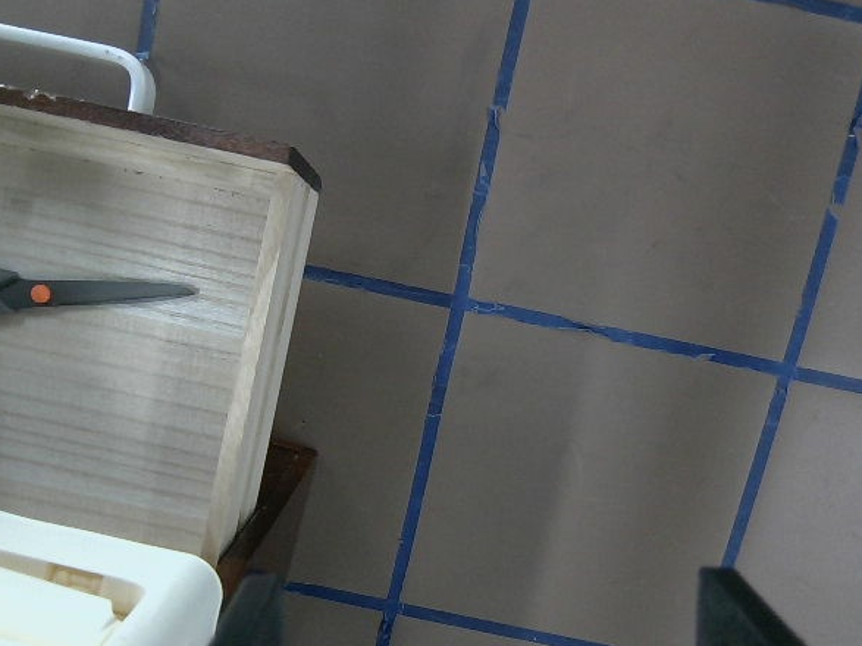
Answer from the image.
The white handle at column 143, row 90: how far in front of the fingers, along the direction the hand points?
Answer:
About 19.5 centimeters along the axis.
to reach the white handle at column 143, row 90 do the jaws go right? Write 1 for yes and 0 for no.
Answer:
0
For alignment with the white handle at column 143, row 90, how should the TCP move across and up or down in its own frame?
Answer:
Move 15.8 centimeters to the left and 16.6 centimeters up.
